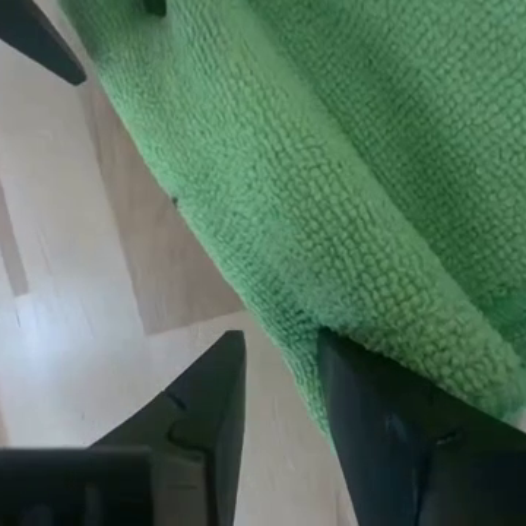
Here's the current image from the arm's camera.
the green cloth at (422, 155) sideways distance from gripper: right by 3 centimetres
